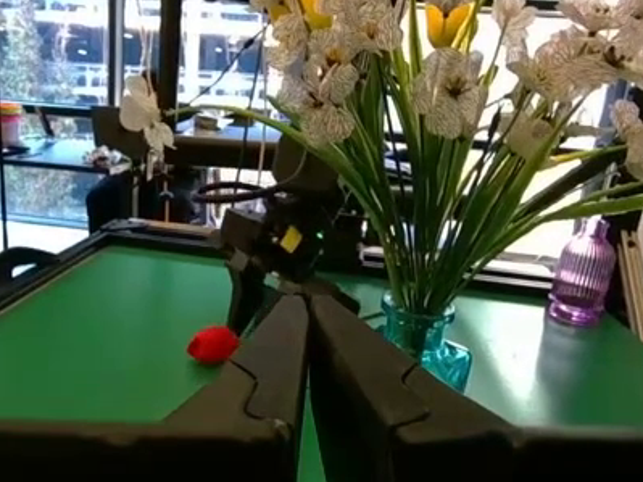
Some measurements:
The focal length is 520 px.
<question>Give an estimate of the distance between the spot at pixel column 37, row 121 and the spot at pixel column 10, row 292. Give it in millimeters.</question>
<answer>approximately 2500 mm</answer>
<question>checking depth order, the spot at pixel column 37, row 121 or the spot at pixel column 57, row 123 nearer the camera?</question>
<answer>the spot at pixel column 37, row 121</answer>
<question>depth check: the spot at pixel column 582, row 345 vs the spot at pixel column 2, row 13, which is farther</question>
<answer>the spot at pixel column 2, row 13</answer>
